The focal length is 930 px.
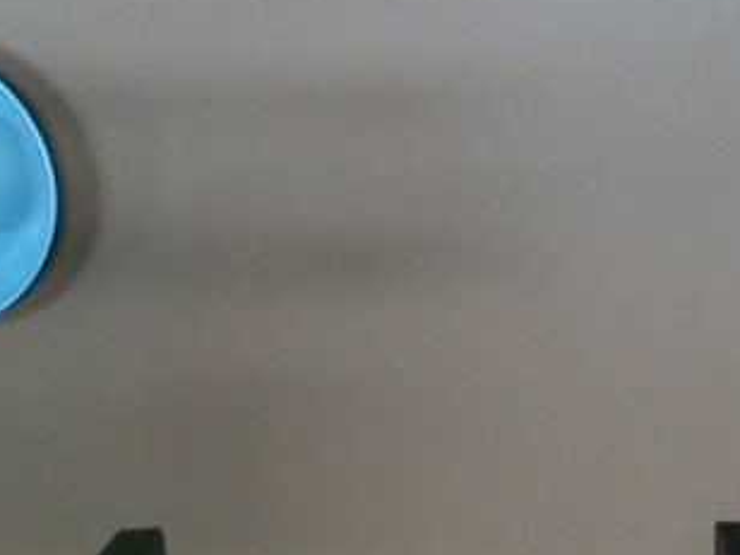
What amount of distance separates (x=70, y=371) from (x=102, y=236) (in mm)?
102

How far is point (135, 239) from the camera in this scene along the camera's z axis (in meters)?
0.65

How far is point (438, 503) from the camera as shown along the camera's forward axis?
2.219 ft

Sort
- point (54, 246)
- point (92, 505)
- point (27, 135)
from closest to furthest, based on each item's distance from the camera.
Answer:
point (27, 135) < point (54, 246) < point (92, 505)

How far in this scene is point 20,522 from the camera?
0.73 metres

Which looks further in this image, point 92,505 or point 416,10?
point 92,505

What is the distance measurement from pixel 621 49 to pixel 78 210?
0.37m

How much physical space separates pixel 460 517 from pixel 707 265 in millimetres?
252

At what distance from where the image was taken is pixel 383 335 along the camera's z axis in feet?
2.10

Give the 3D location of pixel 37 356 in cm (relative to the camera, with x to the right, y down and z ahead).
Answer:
(-22.6, 5.3, 68.5)

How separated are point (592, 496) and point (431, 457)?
4.61 inches

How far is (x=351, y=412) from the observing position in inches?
26.11

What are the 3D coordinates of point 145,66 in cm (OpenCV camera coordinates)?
(-14.1, -13.5, 60.8)

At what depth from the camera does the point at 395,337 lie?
0.64 m

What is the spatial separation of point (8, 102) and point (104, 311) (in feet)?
0.50

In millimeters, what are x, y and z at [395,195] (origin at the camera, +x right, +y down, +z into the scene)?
(17, -54, 610)

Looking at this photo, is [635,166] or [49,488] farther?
[49,488]

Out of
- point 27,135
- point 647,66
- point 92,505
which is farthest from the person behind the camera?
point 92,505

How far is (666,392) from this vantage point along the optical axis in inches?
24.58

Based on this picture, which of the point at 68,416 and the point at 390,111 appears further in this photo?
the point at 68,416

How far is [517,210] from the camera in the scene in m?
0.60

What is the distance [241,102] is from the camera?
605 millimetres

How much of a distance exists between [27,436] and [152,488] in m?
0.10
